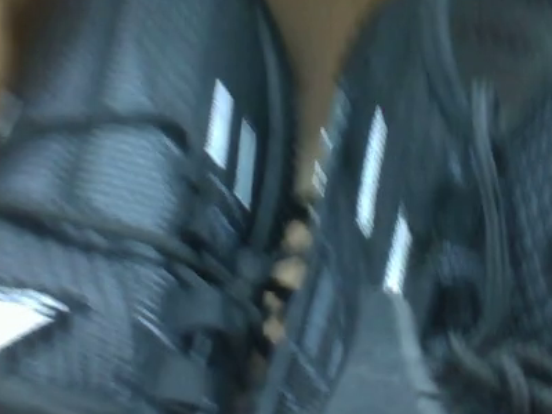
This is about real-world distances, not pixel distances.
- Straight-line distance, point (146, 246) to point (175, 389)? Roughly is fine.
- about 37 mm
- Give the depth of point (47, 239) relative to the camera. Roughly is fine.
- about 207 mm
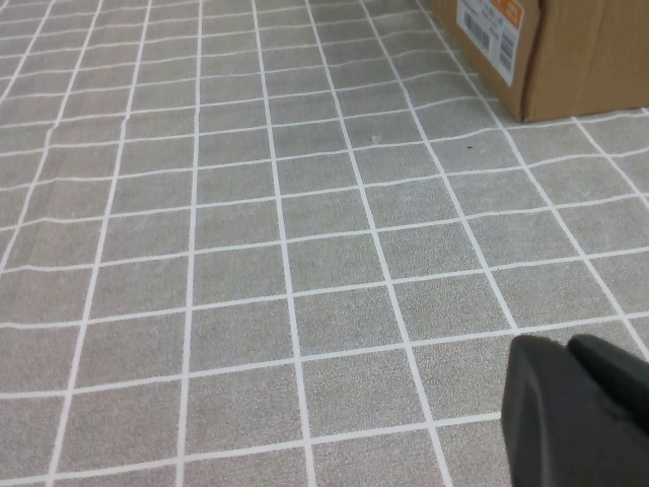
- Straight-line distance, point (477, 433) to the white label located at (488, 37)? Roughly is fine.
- about 281 mm
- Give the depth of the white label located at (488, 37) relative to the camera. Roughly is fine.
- about 412 mm
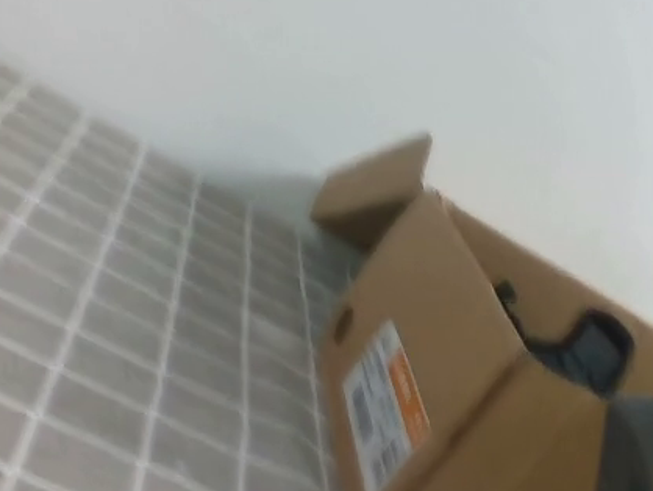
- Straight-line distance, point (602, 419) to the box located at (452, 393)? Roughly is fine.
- about 65 mm
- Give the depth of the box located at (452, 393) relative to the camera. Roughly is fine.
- about 423 mm
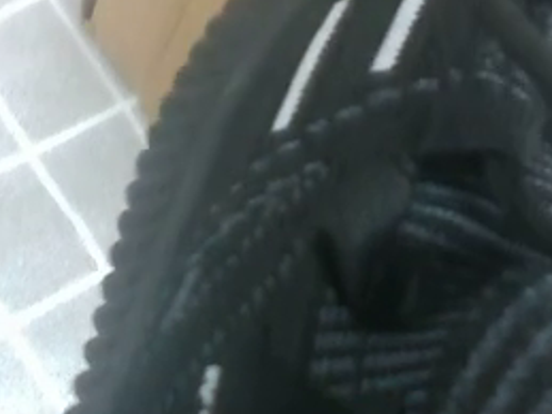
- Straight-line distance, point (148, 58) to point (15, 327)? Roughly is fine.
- about 100 mm
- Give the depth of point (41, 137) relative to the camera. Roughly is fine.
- about 432 mm
